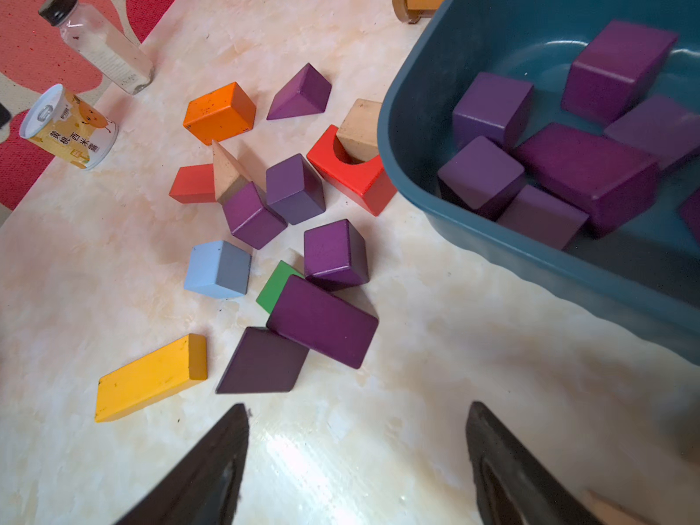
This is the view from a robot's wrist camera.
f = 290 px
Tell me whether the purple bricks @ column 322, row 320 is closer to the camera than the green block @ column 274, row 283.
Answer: yes
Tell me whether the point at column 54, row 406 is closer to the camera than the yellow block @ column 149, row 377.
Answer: no
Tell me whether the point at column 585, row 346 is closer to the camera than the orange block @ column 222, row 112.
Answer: yes
